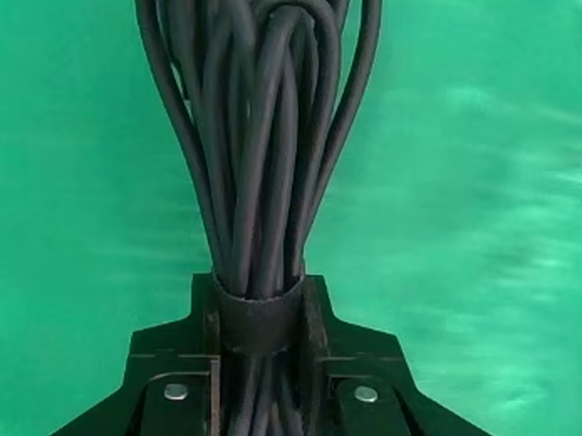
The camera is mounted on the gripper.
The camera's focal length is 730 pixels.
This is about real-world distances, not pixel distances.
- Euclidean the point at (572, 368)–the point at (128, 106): 0.14 metres
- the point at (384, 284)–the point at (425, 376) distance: 0.03 metres
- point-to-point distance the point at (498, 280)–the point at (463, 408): 0.04 metres
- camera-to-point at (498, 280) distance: 0.19 metres
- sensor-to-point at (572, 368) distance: 0.20 metres
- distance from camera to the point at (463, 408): 0.20 metres
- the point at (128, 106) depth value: 0.19 metres
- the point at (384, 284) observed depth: 0.19 metres
